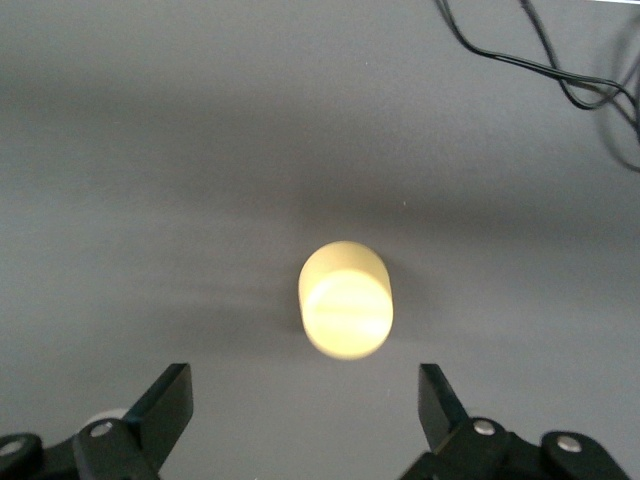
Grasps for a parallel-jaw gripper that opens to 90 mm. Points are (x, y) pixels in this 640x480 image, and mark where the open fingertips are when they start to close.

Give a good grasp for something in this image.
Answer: [[287, 294], [401, 297]]

